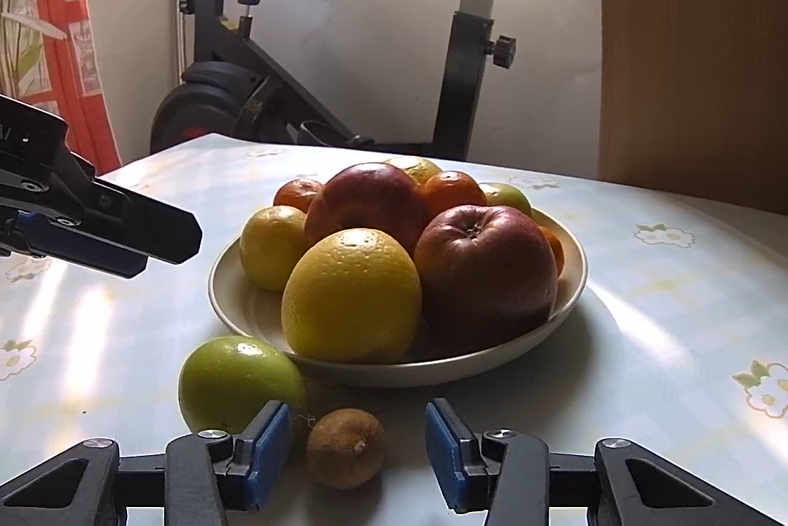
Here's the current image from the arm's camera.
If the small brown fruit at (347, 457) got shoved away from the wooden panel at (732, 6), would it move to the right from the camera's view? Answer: no
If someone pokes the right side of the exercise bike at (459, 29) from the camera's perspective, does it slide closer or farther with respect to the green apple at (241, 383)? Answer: closer
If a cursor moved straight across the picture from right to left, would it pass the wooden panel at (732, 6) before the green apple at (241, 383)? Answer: yes
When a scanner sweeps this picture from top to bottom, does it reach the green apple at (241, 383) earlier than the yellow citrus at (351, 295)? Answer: no
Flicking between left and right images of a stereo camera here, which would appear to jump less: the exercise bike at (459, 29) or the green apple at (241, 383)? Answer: the exercise bike
